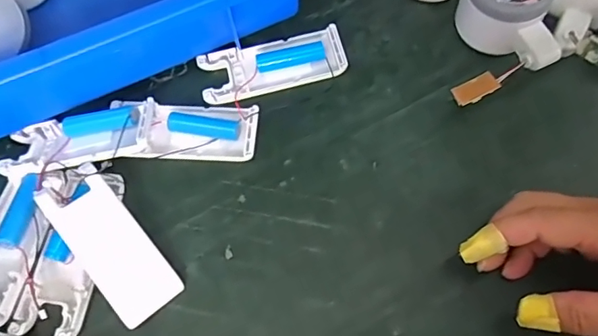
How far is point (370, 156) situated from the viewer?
13.47 inches

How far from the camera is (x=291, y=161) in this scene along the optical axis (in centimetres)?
34.7

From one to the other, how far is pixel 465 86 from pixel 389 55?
0.07 metres

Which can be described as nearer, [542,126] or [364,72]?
[542,126]

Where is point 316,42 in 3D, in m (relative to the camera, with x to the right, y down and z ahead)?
(0.013, -0.092, 0.363)

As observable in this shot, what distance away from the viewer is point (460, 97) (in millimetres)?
332

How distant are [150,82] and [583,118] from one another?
309 millimetres

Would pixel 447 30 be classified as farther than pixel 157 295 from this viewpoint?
Yes

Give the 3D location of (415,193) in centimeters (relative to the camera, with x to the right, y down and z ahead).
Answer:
(7.8, 1.6, 33.0)

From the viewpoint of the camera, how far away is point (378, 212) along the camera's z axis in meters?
0.33

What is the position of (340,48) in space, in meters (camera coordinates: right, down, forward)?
(0.031, -0.089, 0.363)

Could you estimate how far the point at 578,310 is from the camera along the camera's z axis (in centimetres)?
24.8

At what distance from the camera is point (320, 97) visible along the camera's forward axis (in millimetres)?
359

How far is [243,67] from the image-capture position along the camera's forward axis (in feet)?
1.22

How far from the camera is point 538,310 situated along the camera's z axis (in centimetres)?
25.7

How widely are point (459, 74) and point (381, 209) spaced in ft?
0.39

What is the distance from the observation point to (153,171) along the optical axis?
13.96 inches

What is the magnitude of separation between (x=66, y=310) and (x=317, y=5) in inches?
10.92

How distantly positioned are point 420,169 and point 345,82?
0.08m

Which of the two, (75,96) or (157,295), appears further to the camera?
(75,96)

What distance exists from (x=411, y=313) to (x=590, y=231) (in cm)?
11.0
